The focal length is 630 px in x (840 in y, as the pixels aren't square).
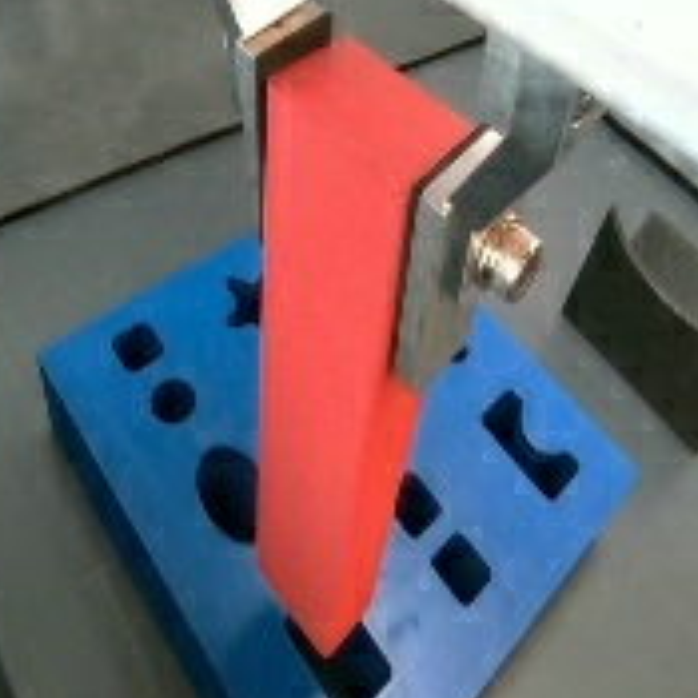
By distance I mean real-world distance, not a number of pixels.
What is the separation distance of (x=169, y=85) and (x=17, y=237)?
0.479ft

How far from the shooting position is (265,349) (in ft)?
0.563

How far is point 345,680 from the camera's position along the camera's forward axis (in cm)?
30.0

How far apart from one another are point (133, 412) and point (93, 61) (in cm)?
24.5

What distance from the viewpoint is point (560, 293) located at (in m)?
0.500

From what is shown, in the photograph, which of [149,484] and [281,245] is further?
[149,484]

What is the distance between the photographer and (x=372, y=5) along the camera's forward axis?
0.602 m

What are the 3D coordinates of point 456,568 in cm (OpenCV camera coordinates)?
(5.5, 8.4, 31.6)

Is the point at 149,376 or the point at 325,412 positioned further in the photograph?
the point at 149,376

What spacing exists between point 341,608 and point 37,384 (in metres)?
0.238

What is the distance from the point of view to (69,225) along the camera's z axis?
430 mm

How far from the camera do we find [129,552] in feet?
0.948

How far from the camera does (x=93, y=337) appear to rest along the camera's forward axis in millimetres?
318

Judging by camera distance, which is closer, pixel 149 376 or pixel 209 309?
pixel 149 376

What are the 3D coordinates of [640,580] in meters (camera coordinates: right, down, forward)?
(0.171, 0.102, 0.370)

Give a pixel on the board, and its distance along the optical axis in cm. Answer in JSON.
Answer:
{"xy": [349, 672], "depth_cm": 29.4}

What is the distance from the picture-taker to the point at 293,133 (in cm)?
13.2

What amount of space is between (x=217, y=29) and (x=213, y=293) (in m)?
0.229
